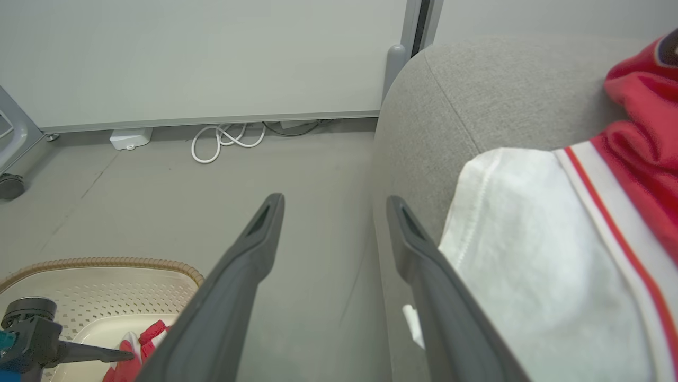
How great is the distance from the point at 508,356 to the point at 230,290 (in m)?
0.066

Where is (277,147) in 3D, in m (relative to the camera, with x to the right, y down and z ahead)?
(-0.164, -0.116, 0.710)

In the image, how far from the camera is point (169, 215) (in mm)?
556

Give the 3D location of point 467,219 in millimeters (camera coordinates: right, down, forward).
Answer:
(78, 18, 152)

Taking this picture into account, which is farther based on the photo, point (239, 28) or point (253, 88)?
point (253, 88)

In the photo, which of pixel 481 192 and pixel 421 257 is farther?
pixel 481 192

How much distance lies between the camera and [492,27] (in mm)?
542

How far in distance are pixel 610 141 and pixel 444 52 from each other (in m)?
0.209

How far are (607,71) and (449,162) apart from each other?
161 millimetres

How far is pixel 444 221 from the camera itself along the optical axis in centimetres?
17.5

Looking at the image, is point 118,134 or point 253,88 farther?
point 118,134

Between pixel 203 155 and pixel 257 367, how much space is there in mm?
525

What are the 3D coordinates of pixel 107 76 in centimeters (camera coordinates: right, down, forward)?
(-52.4, -25.7, 56.5)

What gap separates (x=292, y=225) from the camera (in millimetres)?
543

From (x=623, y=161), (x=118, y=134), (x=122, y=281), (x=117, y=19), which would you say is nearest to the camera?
(x=623, y=161)

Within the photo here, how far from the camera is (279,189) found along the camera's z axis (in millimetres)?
606

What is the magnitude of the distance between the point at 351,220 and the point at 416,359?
1.197 ft

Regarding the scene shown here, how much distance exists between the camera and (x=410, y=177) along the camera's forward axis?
0.233m

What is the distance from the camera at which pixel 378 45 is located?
22.14 inches

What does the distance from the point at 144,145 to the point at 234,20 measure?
17.74 inches

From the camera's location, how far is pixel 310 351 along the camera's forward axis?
39.1cm

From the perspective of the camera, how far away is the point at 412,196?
22.5 cm

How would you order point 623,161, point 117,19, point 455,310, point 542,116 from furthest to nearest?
point 117,19, point 542,116, point 623,161, point 455,310
